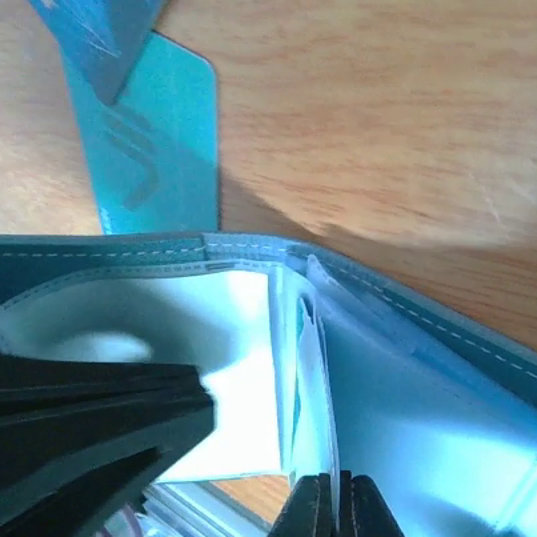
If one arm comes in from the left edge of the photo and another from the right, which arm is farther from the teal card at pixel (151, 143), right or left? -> right
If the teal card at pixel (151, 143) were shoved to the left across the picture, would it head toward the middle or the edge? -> the edge
